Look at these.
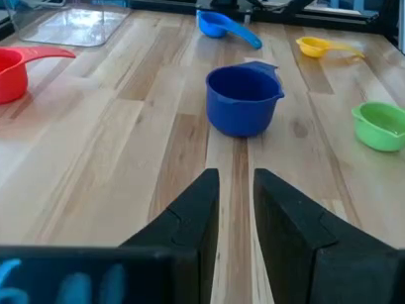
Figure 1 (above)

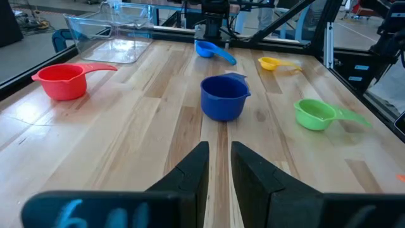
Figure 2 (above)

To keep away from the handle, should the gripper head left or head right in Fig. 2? right
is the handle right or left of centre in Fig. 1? left
